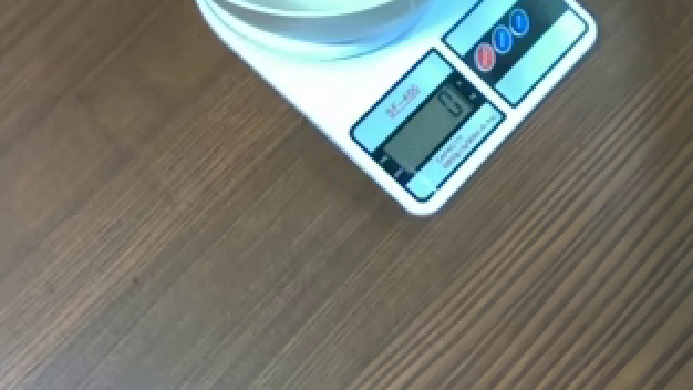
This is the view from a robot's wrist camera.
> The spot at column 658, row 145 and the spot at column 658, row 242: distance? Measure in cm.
approx. 5.6 centimetres
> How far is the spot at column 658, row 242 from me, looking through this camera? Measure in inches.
approx. 14.7 inches
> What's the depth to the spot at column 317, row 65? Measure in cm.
approx. 38.6 centimetres
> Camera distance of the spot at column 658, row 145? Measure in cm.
approx. 38.6 centimetres
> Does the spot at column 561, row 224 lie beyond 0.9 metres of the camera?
no
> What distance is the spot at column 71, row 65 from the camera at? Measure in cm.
approx. 42.4 centimetres
